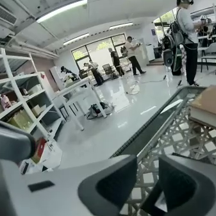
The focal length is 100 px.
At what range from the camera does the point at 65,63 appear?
16.691 ft

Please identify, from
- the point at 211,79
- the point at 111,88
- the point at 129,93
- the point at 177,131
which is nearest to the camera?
the point at 177,131

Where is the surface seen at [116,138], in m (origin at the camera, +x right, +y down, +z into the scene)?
(0.096, 0.409, 1.281)

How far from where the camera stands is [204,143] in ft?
0.415

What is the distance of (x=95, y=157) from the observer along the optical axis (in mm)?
1188

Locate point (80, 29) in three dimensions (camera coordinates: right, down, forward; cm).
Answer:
(-135.0, -306.2, 346.7)

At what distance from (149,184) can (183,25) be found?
5.907 ft

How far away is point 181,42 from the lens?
3.426 feet

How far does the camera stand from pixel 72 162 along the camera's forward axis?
131.9 cm

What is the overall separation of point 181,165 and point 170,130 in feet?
0.606

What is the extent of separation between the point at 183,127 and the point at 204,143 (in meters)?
0.069

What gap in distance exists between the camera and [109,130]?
1507 mm

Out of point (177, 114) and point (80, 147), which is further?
point (80, 147)

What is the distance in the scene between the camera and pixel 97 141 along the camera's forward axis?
56.75 inches

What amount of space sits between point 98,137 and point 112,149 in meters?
0.396

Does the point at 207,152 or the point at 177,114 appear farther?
the point at 177,114

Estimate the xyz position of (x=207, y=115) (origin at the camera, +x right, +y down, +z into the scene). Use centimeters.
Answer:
(21.0, 1.8, 13.2)

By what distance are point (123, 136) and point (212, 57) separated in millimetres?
2768

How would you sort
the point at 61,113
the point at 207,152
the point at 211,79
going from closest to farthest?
the point at 207,152, the point at 211,79, the point at 61,113

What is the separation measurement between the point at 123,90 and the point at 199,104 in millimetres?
2674

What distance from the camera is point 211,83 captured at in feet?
3.513

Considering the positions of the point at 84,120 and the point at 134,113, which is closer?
the point at 134,113

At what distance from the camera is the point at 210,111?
4.83 inches
